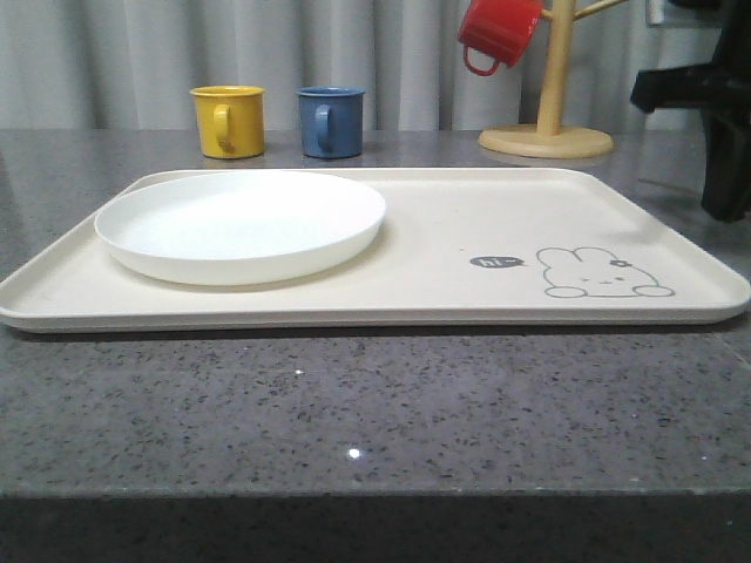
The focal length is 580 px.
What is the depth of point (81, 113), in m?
0.770
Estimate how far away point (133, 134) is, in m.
0.836
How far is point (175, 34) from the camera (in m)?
0.735
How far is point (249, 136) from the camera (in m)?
0.606
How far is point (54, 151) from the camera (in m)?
0.781
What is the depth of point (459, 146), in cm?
80.2
